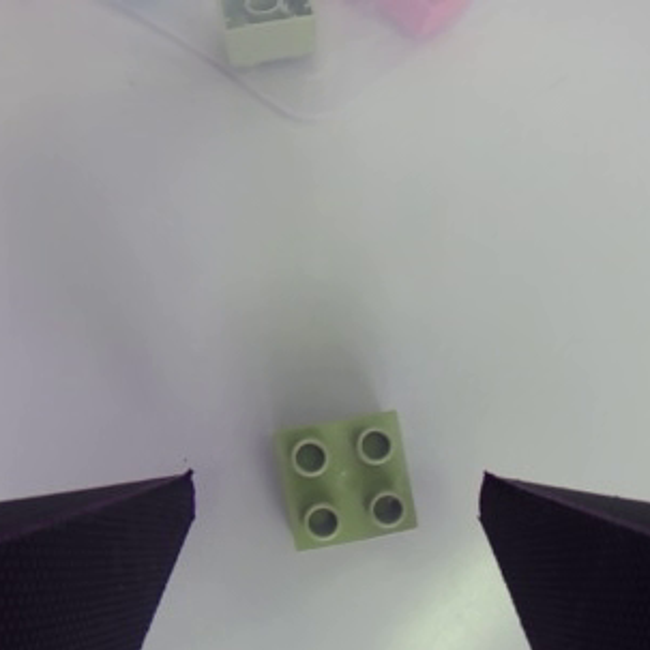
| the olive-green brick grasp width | 31 mm |
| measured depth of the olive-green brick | 117 mm |
